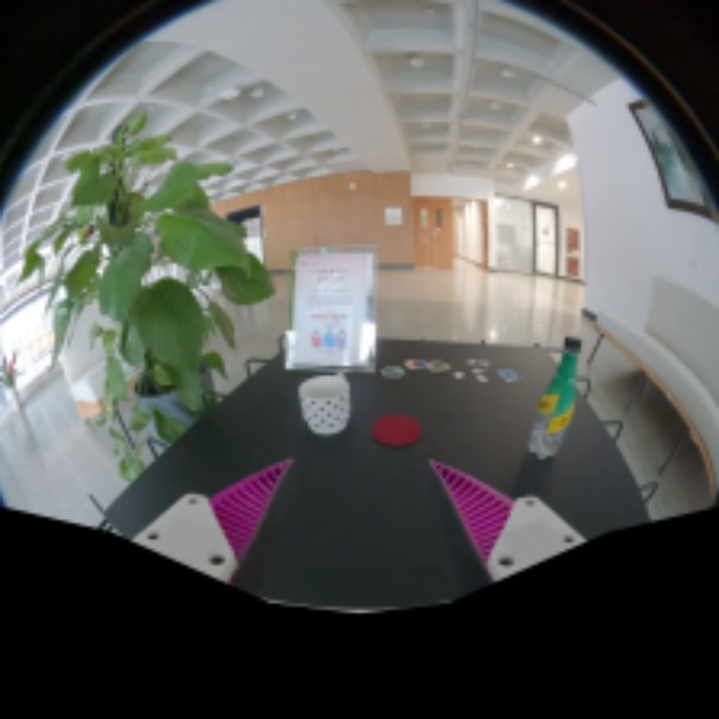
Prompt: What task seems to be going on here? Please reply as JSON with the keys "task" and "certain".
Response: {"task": "possibly placing the spotted cup on the red coaster", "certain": false}

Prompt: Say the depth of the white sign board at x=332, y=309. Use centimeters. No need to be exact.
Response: That's 72 cm.

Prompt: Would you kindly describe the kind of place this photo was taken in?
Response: It is a bright indoor lobby or hall with a shiny floor and a grid-patterned ceiling.

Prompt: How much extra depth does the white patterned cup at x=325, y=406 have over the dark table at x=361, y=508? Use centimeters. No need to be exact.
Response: The white patterned cup at x=325, y=406 is farther by 13 cm.

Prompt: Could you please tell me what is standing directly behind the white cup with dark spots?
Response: A clear stand holding a printed sign

